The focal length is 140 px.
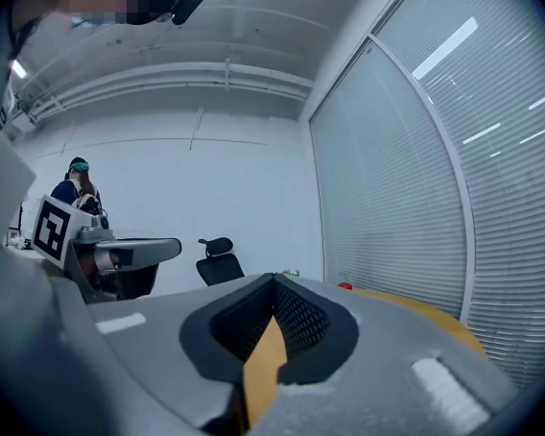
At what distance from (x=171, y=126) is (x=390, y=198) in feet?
7.172

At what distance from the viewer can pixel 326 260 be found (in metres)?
1.226

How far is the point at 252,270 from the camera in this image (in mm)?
1372

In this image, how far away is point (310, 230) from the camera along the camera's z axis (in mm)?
1442

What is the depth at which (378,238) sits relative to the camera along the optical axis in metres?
0.724

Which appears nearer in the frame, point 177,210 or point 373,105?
point 373,105

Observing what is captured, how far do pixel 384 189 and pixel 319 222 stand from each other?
0.687 metres

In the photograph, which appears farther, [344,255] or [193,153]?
[193,153]

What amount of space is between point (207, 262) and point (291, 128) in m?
1.762

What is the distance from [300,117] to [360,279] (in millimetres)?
1849

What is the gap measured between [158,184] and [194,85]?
3.777 ft

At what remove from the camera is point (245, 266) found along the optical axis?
1361mm

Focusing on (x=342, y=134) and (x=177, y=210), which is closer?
(x=342, y=134)

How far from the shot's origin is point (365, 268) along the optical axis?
0.815m

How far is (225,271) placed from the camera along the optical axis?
1.131 metres

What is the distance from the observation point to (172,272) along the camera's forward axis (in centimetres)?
120.3

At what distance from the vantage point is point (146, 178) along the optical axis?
122.0 cm

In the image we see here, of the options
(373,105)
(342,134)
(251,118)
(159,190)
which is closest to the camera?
(373,105)

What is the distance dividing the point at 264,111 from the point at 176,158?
48.30 inches

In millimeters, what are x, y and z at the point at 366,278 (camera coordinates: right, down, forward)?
(588, 391, 799)

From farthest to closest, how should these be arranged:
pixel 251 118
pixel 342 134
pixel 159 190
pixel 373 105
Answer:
1. pixel 251 118
2. pixel 159 190
3. pixel 342 134
4. pixel 373 105

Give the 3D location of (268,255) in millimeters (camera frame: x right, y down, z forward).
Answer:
(-43, 376, 1418)

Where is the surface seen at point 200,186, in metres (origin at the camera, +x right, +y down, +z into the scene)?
(-0.727, -0.303, 1.343)
